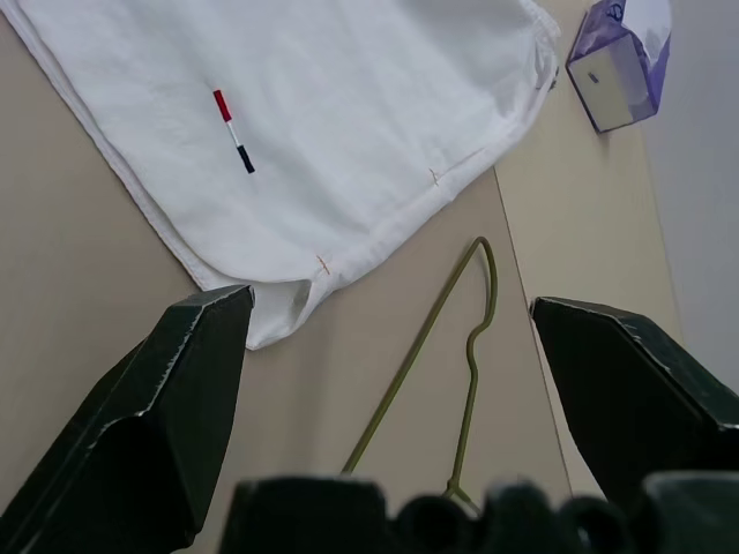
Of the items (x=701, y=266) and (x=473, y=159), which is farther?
(x=701, y=266)

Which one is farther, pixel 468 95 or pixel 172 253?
pixel 468 95

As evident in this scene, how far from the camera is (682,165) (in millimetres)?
565

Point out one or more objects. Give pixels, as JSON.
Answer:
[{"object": "hanger", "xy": [423, 334]}]

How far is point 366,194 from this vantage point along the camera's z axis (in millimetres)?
230

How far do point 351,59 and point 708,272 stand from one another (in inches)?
22.56

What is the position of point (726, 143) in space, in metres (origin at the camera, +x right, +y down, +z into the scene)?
(0.428, -0.156, 0.530)

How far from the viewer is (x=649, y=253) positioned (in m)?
0.582

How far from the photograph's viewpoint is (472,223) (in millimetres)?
306

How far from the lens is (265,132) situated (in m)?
0.200

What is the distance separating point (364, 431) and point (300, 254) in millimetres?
91

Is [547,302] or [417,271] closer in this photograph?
[547,302]

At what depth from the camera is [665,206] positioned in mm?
589

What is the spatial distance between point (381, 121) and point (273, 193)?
0.264 feet

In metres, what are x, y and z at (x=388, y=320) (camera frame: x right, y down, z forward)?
(0.013, 0.023, 0.241)

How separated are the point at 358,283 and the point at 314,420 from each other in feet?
0.227

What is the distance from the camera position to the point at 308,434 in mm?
200

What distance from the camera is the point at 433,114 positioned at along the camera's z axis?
0.275m
